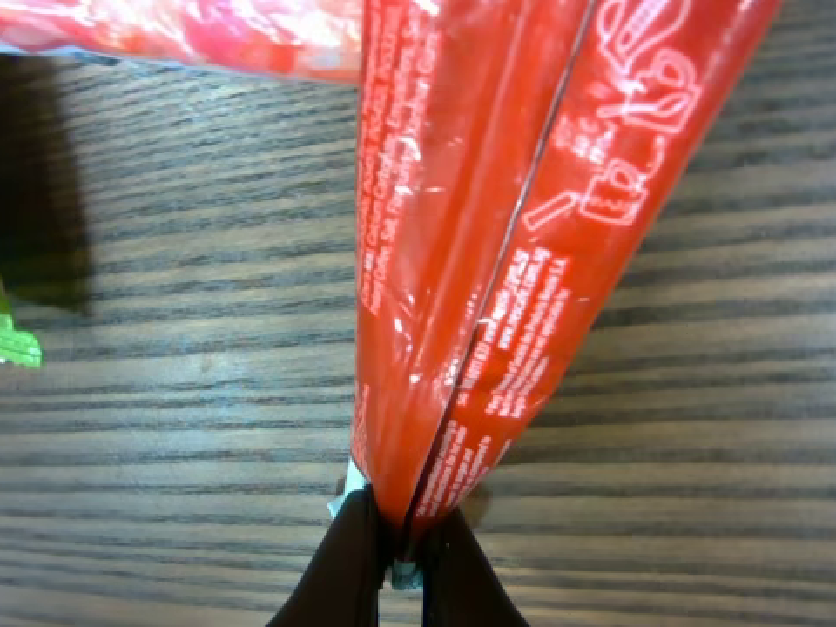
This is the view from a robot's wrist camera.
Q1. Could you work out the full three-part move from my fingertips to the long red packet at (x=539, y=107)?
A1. 0.014m to the right, 0.066m up and 0.010m back

